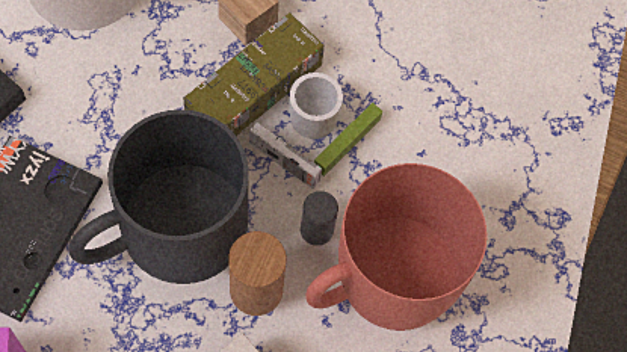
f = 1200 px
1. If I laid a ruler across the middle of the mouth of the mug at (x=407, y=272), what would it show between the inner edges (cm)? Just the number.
9
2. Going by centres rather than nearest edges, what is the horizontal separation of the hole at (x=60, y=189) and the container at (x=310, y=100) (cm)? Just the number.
19
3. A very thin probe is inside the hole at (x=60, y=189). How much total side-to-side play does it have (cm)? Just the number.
2
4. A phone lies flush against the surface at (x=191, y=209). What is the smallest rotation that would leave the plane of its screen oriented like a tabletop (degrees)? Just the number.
0
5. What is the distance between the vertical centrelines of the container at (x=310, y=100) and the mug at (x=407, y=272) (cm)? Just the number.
13
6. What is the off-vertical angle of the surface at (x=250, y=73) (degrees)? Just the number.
90
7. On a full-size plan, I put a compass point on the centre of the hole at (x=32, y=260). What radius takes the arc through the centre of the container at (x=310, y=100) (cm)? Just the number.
22
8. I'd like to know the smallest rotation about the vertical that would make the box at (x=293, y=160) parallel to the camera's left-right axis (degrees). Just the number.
37
